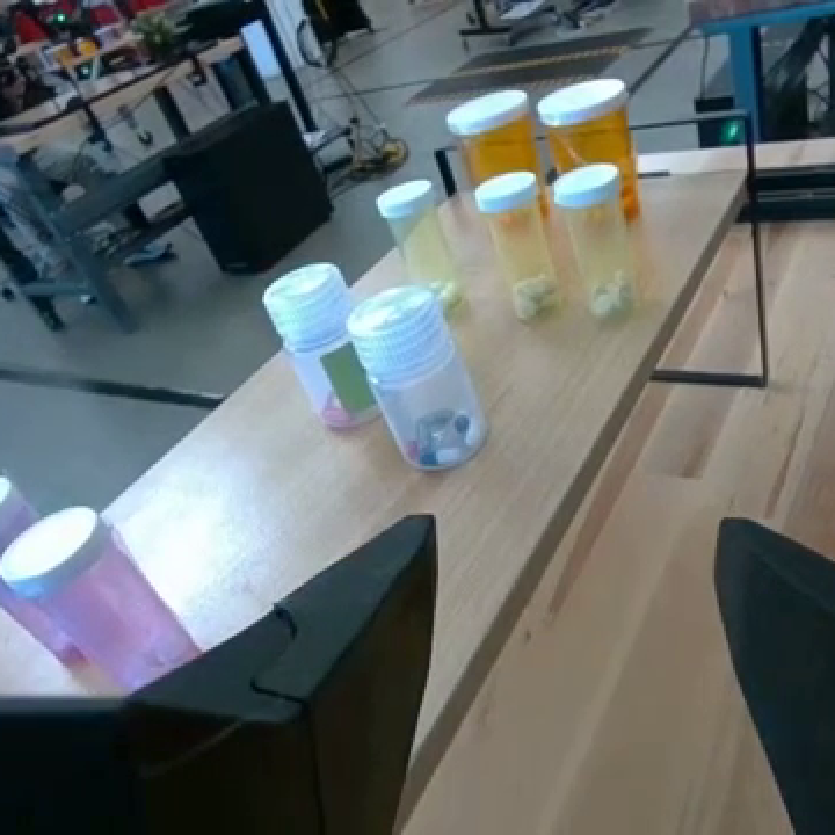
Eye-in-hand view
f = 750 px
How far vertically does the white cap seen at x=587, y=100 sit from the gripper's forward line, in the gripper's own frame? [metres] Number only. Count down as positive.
-0.079
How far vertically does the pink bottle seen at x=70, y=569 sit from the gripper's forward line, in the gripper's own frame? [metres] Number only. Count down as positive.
0.043
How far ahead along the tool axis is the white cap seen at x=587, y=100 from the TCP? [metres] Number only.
0.304
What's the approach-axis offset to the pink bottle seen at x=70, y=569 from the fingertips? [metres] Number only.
0.066
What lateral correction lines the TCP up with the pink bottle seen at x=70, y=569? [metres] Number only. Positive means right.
-0.123
